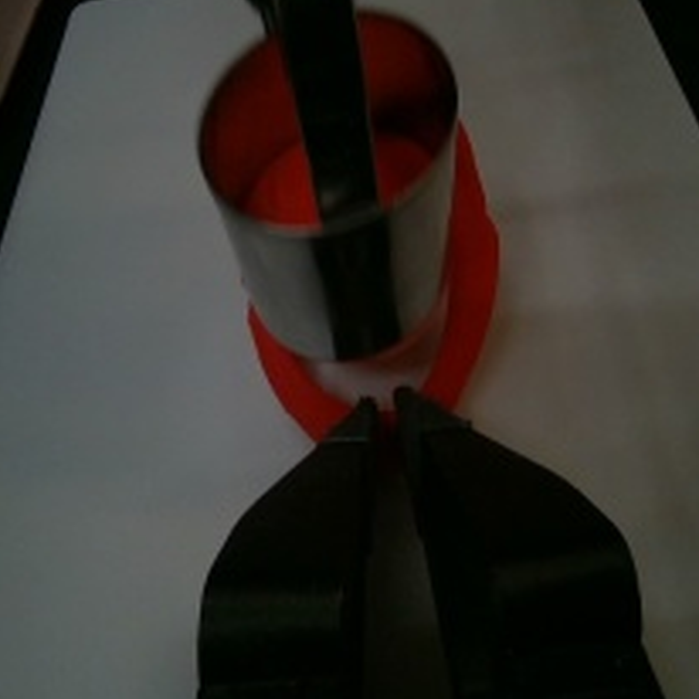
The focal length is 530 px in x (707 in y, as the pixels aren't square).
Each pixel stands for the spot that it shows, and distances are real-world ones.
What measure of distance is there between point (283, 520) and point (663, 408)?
105mm

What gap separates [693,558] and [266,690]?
4.11 inches

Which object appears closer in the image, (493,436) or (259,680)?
(259,680)

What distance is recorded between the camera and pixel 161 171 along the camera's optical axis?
0.673 feet

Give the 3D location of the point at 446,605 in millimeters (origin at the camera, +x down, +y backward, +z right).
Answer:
(41, -111, 20)

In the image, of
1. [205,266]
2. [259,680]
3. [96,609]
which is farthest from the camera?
[205,266]

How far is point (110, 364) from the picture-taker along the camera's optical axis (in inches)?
6.79

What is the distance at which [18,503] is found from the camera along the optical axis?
157mm

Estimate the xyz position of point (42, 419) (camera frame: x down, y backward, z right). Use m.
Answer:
(0.016, -0.168, -0.095)

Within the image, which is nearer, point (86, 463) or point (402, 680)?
point (402, 680)

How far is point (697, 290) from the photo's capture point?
0.147 metres

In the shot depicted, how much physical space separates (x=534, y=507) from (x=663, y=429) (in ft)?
0.238

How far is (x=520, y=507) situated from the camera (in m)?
0.083

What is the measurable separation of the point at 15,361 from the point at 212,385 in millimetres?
70

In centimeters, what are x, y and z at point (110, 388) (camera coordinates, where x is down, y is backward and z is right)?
(0.9, -16.9, -7.4)

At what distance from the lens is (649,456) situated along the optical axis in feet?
0.429

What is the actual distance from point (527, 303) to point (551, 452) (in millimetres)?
36

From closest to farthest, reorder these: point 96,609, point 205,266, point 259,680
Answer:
point 259,680
point 96,609
point 205,266

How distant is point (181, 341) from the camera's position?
17.3 cm

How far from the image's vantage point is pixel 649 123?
0.175 metres

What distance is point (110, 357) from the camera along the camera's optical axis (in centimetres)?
17.3

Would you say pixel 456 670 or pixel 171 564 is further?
pixel 171 564

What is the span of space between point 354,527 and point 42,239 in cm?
17.0
